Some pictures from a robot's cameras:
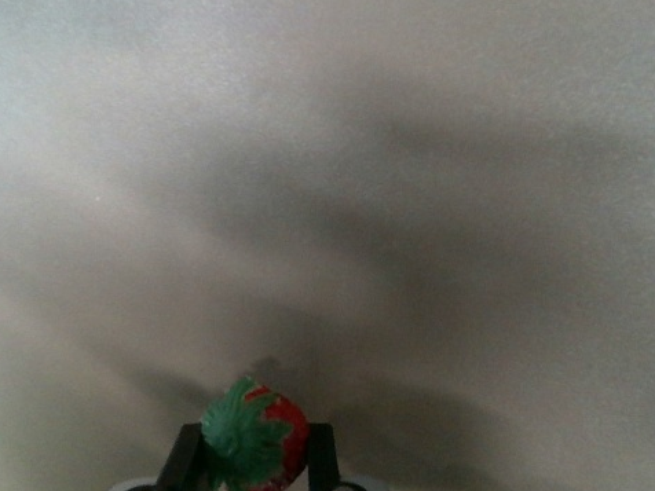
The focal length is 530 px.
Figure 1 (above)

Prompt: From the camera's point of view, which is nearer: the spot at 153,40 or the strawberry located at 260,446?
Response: the strawberry located at 260,446

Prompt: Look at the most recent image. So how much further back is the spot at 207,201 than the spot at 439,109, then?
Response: approx. 33 mm

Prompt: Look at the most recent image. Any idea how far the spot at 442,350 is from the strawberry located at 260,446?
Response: approx. 56 mm

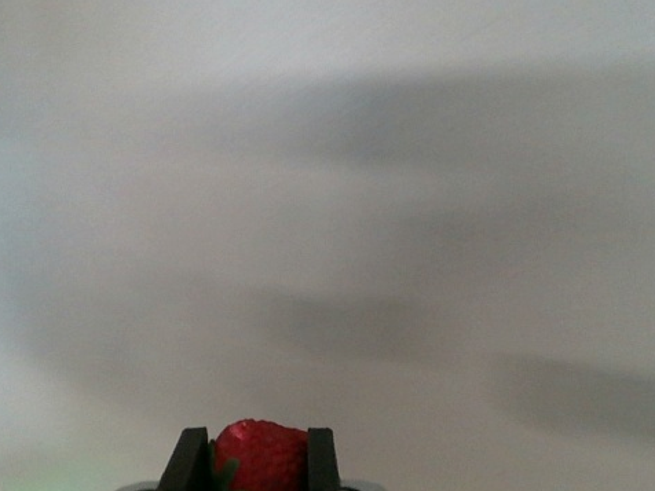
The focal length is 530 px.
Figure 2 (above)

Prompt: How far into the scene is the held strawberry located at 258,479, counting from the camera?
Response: approx. 136 mm

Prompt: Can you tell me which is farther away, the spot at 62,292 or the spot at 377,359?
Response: the spot at 62,292

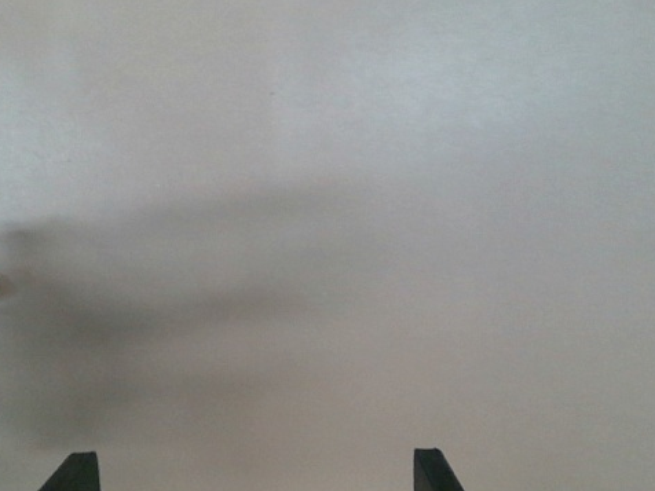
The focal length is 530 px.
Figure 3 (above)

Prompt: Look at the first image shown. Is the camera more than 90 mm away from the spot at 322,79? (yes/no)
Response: yes

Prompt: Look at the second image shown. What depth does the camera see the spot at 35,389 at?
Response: approx. 406 mm

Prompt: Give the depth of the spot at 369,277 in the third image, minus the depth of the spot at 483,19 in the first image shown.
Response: 436 mm

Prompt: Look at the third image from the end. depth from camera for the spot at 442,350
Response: approx. 148 mm

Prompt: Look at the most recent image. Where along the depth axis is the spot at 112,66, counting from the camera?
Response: approx. 542 mm

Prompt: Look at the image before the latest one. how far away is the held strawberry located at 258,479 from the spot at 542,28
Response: approx. 171 mm

